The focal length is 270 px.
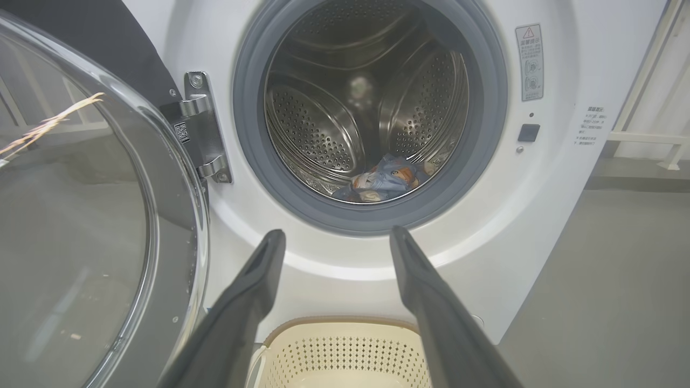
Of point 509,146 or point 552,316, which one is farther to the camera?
point 552,316

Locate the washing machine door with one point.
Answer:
(75, 215)

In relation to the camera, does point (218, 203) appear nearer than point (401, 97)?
Yes

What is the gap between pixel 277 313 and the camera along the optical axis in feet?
1.537

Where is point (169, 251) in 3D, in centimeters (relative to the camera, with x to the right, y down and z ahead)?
(-15.2, 5.6, 23.2)

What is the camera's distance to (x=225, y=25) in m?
0.268

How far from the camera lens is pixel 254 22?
0.267m

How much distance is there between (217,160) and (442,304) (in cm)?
32.7

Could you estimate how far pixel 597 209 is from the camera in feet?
3.200

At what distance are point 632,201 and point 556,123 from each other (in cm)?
116.6

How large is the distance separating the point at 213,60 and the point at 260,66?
0.167ft

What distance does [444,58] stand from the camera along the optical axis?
0.562 metres

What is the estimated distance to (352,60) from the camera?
53.8 cm

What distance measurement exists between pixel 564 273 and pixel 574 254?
11.1 cm

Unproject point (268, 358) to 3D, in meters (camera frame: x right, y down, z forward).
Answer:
(-0.116, 0.264, 0.410)

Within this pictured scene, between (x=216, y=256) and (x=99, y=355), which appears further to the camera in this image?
(x=216, y=256)

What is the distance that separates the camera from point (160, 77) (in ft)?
0.785

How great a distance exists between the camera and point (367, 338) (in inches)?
18.25
